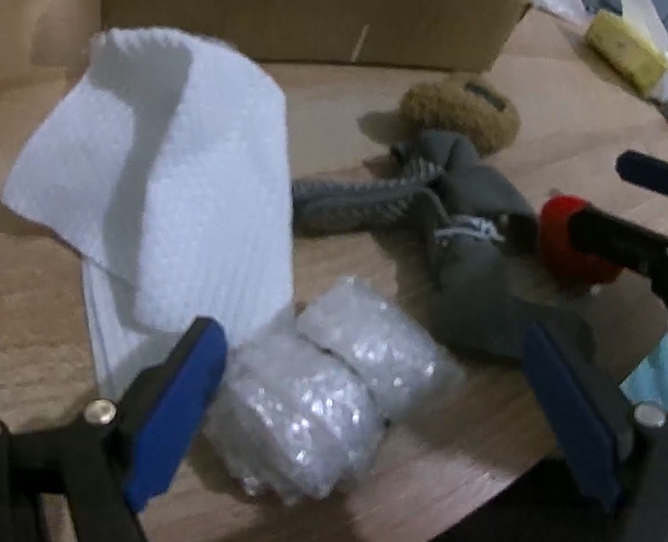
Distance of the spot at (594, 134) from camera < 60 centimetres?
Yes.
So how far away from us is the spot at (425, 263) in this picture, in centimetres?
About 17.6 centimetres.
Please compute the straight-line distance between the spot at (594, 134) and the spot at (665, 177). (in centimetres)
About 11.6 centimetres.
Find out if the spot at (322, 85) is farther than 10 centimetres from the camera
Yes.
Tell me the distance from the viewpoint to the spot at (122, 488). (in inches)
About 2.5 inches.
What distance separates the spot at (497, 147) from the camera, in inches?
About 8.1 inches.
